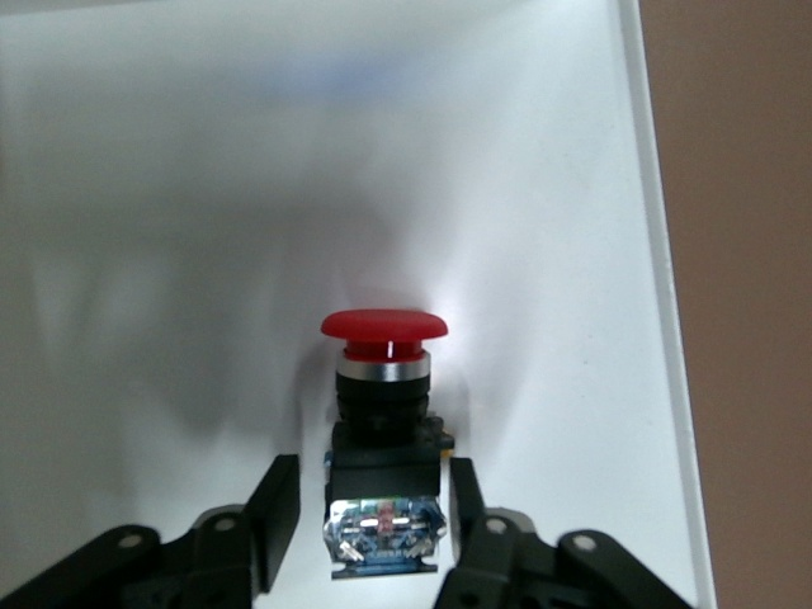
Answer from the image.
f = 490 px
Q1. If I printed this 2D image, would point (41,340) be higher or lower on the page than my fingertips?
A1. higher

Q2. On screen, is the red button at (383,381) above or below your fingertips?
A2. above

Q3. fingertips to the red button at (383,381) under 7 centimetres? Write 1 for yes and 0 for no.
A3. 1

